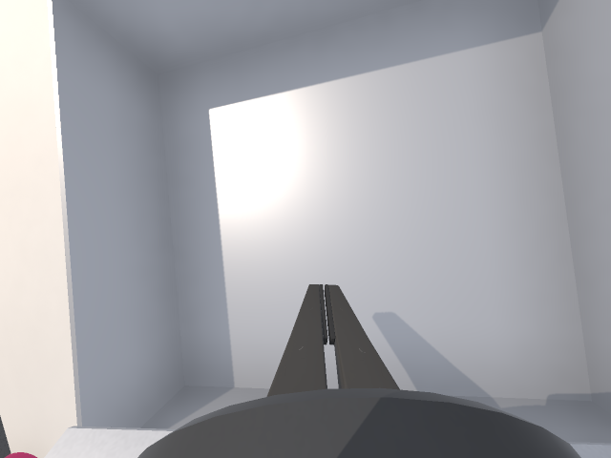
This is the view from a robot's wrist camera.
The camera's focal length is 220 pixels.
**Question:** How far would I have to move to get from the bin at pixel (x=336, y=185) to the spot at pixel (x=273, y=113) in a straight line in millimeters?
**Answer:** 64 millimetres

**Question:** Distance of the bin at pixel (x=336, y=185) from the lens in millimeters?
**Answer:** 133 millimetres

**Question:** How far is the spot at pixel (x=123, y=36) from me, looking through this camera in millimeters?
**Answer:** 128 millimetres

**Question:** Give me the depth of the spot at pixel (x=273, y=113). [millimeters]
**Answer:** 141 millimetres

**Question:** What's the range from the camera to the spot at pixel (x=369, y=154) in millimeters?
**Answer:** 129 millimetres

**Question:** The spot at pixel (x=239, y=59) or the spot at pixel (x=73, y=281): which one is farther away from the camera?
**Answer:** the spot at pixel (x=239, y=59)

